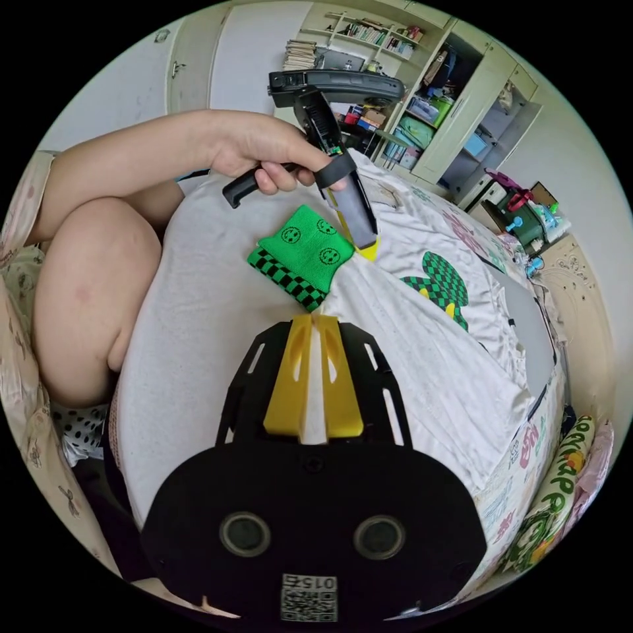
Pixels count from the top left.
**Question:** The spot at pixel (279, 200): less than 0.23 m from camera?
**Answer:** no

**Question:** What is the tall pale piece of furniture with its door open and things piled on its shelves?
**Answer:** A cupboard

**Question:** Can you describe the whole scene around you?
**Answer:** I'm in a cluttered room, looking over a surface covered in white fabric, with a folded bright green cloth with smiley faces and a black checkered edge lying on it. A person sits on the left with a bare knee raised, holding a black device with a yellow tip next to the green cloth. Behind them are shelves of books, an open cupboard full of things and a door.

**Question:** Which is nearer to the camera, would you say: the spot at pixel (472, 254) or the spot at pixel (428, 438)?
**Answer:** the spot at pixel (428, 438)

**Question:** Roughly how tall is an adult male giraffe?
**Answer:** About 5 to 5.5 metres

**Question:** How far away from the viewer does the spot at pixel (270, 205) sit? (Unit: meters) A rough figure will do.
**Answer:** 0.33 m

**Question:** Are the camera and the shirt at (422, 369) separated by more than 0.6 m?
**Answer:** no

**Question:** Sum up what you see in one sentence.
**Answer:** A person is holding a black and yellow gripper tool beside a small green cloth on white fabric, in a room with crowded shelves.

